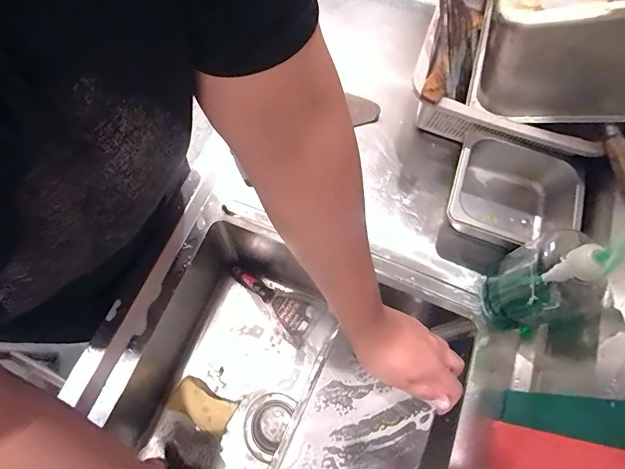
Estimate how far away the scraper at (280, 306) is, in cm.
74.3
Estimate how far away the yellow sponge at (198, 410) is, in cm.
67.0
